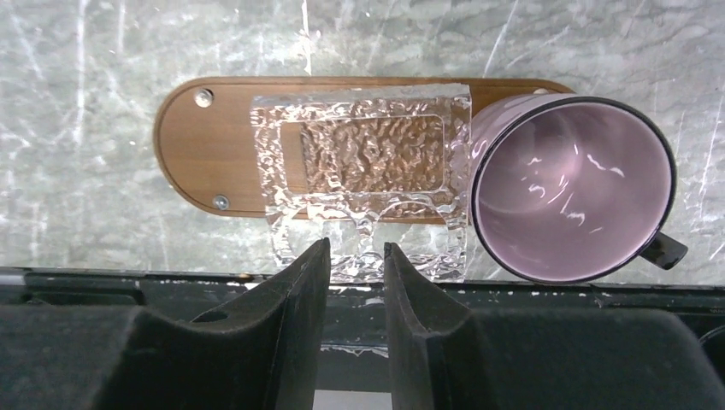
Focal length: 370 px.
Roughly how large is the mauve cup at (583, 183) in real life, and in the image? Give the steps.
Real size ≈ 8.8 cm
Edges: (470, 200), (675, 170)
Size in the image = sqrt((675 - 470)^2 + (200 - 170)^2) = 207 px
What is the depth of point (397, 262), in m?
0.116
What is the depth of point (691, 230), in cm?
28.3
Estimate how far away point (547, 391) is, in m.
0.029
